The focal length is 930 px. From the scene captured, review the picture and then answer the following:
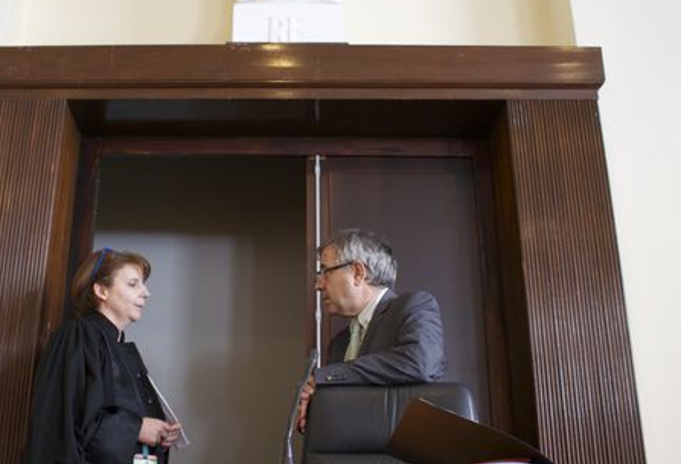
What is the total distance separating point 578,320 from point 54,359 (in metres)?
1.70

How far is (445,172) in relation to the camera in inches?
146

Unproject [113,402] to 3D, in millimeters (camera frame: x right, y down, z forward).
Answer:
(-673, 505, 2748)

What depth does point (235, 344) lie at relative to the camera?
5066mm

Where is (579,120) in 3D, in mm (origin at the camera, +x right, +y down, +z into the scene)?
(869, -406, 3401)

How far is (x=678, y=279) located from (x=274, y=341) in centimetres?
242

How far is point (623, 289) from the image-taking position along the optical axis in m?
3.19

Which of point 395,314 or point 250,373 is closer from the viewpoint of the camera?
point 395,314

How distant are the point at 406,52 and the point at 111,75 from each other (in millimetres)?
1095

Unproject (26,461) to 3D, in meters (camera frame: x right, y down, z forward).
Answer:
(-0.89, 0.65, 2.63)

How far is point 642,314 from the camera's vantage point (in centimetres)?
318

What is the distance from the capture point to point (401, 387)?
2.23 metres

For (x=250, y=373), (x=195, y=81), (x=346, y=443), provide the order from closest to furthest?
1. (x=346, y=443)
2. (x=195, y=81)
3. (x=250, y=373)

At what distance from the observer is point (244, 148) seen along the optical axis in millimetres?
3690

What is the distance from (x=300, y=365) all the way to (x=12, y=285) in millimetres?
2114

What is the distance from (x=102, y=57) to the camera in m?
3.39

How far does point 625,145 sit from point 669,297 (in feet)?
1.88

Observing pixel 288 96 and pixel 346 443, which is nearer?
pixel 346 443

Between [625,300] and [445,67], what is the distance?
1.04 m

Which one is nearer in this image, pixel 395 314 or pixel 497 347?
pixel 395 314

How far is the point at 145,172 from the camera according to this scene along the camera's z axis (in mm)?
5352

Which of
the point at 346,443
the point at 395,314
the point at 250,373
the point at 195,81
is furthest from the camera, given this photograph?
the point at 250,373

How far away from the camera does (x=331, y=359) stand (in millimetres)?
3324
